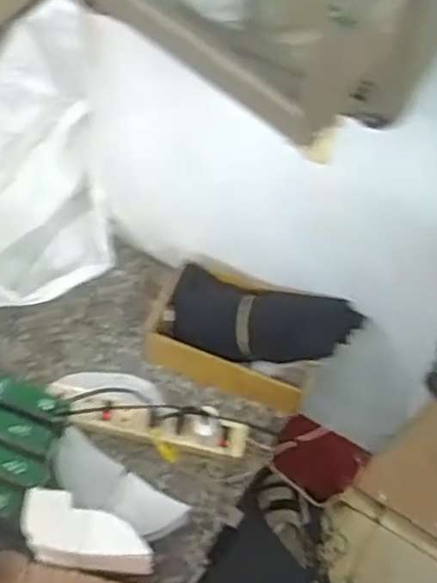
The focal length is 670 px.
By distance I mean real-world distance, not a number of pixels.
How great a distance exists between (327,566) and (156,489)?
2.890ft

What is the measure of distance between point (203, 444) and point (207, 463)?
6.3 centimetres

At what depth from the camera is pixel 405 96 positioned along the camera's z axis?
0.512m

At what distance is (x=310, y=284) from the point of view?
106.9 centimetres

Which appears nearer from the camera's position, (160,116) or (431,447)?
(160,116)

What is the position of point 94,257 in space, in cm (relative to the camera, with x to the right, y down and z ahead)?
(-20.4, -5.7, 109.3)

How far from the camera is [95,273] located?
108.8 cm

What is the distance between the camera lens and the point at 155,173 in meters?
1.128

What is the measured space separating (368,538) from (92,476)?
1.009 metres

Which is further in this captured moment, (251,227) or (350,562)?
(350,562)

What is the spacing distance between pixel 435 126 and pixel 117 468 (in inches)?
23.99

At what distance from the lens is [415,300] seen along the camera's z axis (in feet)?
3.077

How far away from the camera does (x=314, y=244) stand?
1.026 m

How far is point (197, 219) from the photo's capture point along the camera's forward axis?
1.133 meters

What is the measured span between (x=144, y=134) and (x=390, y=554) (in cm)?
120.5

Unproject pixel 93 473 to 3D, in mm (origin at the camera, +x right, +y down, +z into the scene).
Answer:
(-170, 247, 907)

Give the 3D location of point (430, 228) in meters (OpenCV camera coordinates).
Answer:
(0.270, -0.080, 0.851)

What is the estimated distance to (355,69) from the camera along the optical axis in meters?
0.455

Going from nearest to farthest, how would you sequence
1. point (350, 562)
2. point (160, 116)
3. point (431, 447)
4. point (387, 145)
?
point (387, 145) < point (160, 116) < point (350, 562) < point (431, 447)

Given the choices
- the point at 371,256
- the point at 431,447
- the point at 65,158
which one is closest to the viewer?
the point at 371,256

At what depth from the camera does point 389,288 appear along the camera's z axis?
963mm

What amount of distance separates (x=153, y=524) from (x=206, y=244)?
468 millimetres
